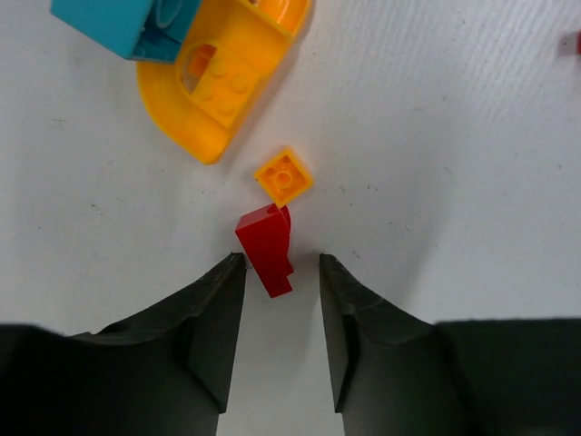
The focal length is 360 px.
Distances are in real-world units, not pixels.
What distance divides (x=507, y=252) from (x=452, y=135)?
2.20 inches

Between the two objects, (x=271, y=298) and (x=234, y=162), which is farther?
(x=271, y=298)

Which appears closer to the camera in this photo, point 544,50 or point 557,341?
point 557,341

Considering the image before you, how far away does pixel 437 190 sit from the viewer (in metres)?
0.137

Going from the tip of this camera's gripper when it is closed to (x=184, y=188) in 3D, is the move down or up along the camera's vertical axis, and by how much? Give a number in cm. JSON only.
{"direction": "up", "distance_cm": 3.0}

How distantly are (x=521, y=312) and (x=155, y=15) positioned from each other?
0.584ft

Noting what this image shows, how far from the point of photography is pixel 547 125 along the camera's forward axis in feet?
0.417

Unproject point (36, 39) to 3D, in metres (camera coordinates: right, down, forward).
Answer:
(-0.089, -0.063, 0.122)

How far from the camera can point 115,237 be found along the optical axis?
14.9 centimetres

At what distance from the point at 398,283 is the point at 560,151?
7.9cm

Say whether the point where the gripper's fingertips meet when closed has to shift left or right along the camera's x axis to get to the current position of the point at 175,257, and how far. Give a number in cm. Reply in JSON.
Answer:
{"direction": "left", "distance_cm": 4.4}

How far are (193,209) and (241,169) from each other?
26mm

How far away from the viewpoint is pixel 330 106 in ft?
0.417

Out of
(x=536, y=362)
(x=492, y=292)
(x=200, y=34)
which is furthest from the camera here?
(x=492, y=292)

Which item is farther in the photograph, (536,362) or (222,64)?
(222,64)

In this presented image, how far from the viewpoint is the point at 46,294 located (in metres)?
0.160

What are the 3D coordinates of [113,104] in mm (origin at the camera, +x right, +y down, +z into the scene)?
(-66, -43, 129)

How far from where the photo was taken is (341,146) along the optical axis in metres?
0.132

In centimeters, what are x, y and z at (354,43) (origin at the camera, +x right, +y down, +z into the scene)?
(2.1, -6.1, 11.9)

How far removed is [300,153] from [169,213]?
0.193ft

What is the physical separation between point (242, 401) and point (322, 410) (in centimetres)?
4.1

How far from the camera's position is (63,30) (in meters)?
0.120

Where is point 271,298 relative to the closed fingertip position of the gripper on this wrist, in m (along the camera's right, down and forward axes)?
(-0.004, 0.017, 0.008)

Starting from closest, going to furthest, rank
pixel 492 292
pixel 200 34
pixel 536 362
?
pixel 536 362 < pixel 200 34 < pixel 492 292

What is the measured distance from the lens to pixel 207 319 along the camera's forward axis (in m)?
0.090

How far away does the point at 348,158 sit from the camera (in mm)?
134

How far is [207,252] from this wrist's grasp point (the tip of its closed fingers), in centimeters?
3.1
